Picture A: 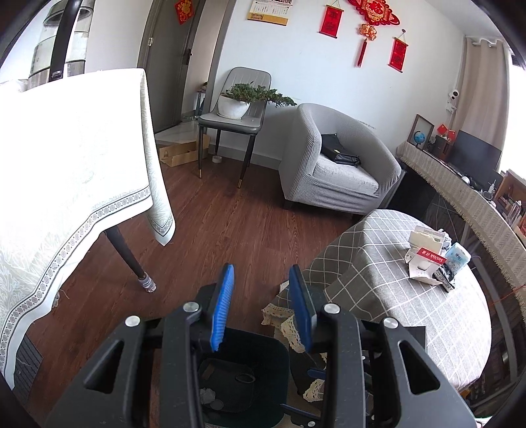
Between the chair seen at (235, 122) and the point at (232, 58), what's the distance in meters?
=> 0.671 m
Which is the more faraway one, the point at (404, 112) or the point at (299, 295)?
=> The point at (404, 112)
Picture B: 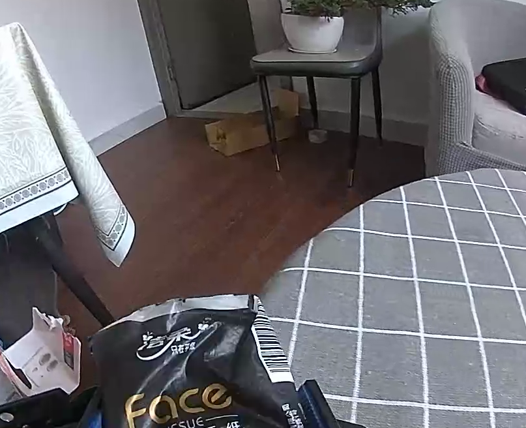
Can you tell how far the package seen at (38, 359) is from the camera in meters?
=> 0.222 m
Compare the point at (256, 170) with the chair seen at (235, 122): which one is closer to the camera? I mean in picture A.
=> The chair seen at (235, 122)
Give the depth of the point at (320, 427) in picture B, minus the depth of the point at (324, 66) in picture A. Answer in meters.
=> -1.108 m
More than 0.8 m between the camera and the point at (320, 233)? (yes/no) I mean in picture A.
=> Yes
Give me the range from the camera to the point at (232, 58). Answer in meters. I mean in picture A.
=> 1.232 m
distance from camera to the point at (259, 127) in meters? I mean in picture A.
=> 1.178 m
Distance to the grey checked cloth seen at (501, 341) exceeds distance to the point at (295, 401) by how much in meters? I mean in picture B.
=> 0.075 m
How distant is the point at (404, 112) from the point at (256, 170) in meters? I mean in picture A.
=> 1.445 m
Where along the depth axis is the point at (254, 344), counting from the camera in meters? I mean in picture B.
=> 0.104 m
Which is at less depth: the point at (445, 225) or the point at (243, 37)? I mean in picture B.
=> The point at (445, 225)
